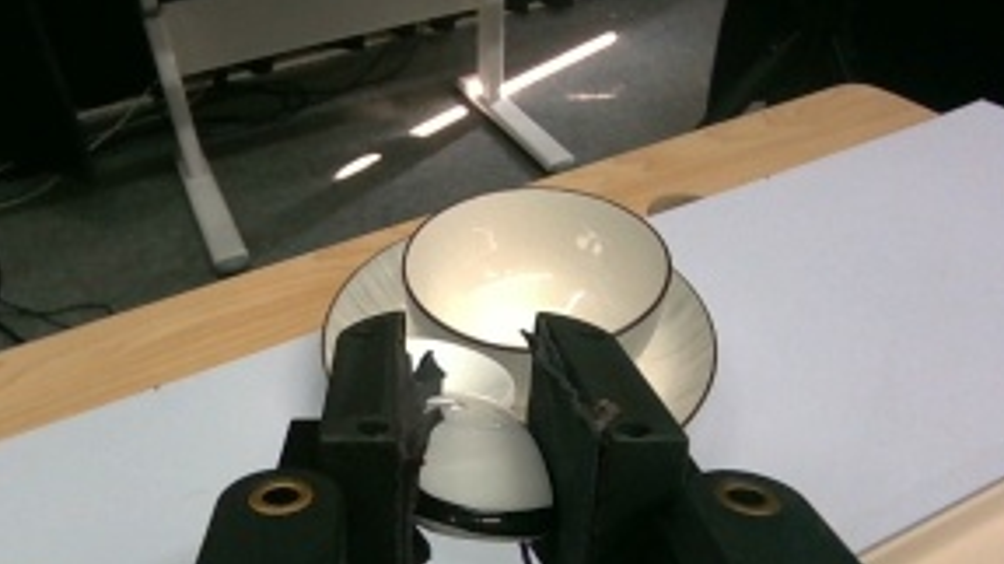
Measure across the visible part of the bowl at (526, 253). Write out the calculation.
True size ≈ 11.3 cm
Edge pixels: (404, 269), (669, 269)
Size in pixels = 669 - 404 = 265 px
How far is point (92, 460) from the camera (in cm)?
36.2
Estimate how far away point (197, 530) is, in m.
0.328
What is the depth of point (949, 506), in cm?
29.7
